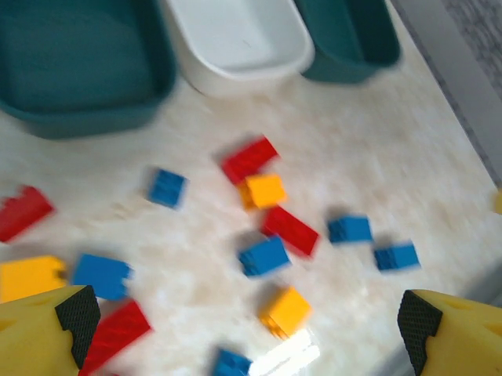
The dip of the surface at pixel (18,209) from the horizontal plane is 6 degrees.
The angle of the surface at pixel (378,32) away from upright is 8 degrees.
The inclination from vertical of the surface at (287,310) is 89 degrees.
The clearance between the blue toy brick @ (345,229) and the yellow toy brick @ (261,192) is 7.3 cm.
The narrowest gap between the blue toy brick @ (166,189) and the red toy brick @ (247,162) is 4.7 cm.
